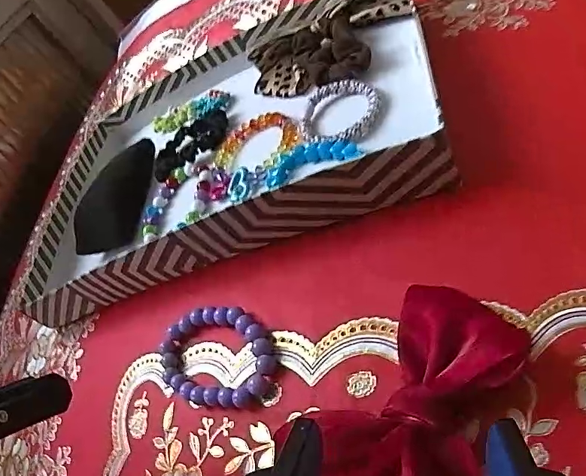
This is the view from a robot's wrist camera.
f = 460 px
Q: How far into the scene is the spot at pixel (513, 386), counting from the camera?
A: 0.143 meters
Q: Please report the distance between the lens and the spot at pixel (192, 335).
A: 0.243 meters
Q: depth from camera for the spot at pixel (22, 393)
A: 0.170 meters
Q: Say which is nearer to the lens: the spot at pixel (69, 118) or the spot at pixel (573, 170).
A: The spot at pixel (573, 170)
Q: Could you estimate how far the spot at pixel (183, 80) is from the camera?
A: 0.416 meters
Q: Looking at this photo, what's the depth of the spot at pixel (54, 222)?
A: 0.378 meters
